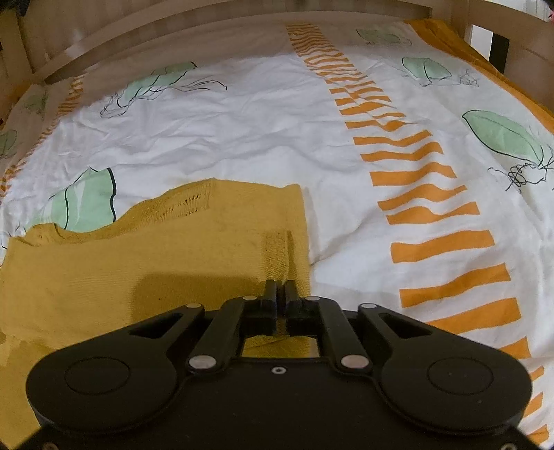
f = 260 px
Input: what is distance of the white sheet at 242,125 to the camera
Output: 11.4 in.
Input: Does the spot at 337,169 appear closer to the camera than the spot at 172,272 in this picture? Answer yes or no.
Output: No.
Input: In terms of distance from the camera, does the spot at 205,164 exceed the spot at 431,323? Answer yes or no.
Output: Yes.
Input: Work out how far the spot at 323,128 is from the camera's viewpoint.
Output: 10.2 in.
Input: Which one is more in the foreground, the spot at 292,277 or the spot at 198,349?
Output: The spot at 198,349.
Input: distance from the white sheet at 242,125 to the spot at 205,164?
Output: 3.3 in.
Input: Kindly provide the distance between the spot at 337,169 and the spot at 431,323.
Output: 5.7 in.
